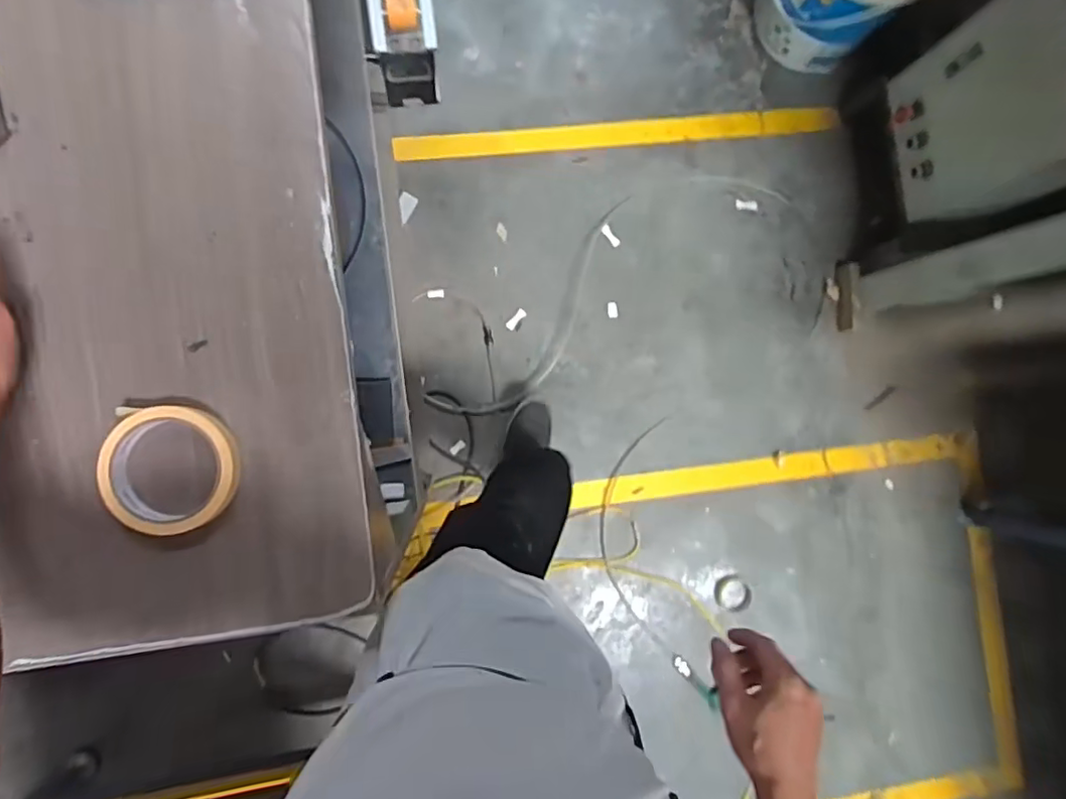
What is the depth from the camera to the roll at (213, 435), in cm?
46.6
